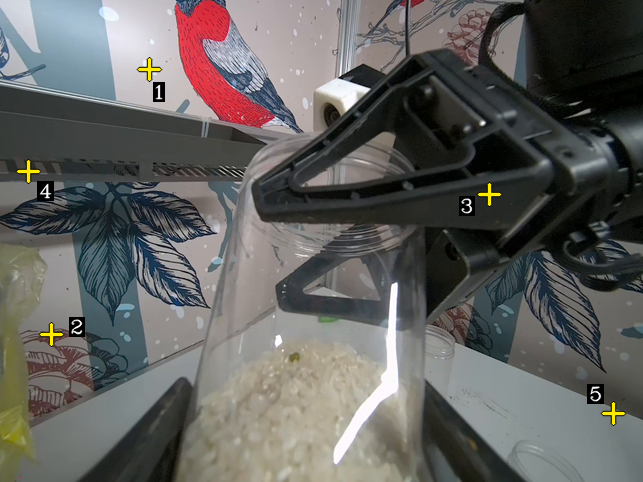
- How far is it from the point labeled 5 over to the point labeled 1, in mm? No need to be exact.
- Roughly 968 millimeters.
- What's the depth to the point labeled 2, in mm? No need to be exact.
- Roughly 385 millimeters.
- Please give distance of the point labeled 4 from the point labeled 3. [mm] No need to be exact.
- Roughly 358 millimeters.
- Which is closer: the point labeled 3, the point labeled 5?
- The point labeled 3.
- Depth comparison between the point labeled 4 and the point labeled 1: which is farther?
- The point labeled 1.
